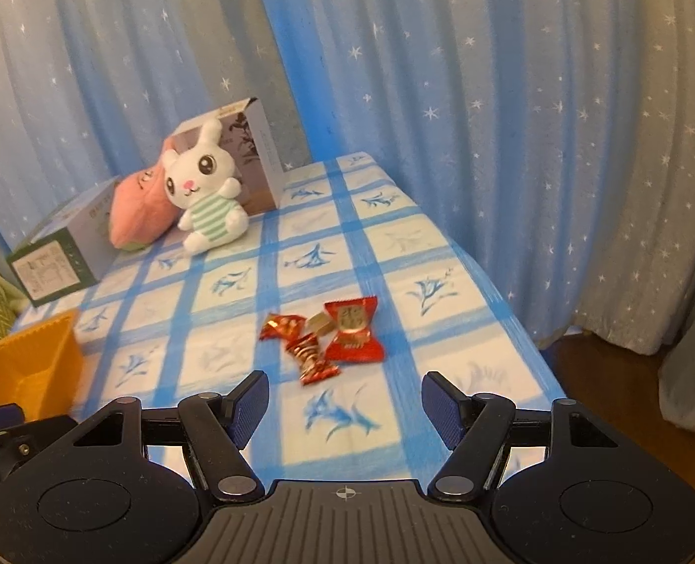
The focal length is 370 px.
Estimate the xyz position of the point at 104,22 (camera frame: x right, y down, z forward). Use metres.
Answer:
(-0.560, -0.609, 0.563)

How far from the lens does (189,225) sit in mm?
540

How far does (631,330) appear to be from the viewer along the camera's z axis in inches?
38.61

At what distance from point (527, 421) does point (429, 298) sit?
297mm

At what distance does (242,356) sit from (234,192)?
0.27 metres

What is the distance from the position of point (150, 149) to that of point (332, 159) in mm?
466

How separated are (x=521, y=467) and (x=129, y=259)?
69.4 cm

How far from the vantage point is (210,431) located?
0.07m

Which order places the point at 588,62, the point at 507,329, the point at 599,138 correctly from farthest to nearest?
1. the point at 599,138
2. the point at 588,62
3. the point at 507,329

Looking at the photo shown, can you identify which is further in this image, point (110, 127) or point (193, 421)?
point (110, 127)

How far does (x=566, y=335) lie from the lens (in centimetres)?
116.5

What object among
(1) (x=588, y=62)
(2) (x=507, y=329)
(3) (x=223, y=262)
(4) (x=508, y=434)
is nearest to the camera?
(4) (x=508, y=434)

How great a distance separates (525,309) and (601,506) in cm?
111.2

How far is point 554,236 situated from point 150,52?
1.10 meters

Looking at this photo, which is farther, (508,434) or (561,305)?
(561,305)

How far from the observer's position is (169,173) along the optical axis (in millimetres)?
517

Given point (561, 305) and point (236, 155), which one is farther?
point (561, 305)

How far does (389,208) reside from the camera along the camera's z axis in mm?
531

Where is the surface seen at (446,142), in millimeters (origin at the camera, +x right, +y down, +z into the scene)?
(208, -295, 726)

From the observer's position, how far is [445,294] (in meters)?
0.37

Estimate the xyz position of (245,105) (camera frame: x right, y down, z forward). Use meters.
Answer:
(-0.162, -0.282, 0.531)

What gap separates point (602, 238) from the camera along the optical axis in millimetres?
867

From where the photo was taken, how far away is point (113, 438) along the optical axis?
0.232 ft
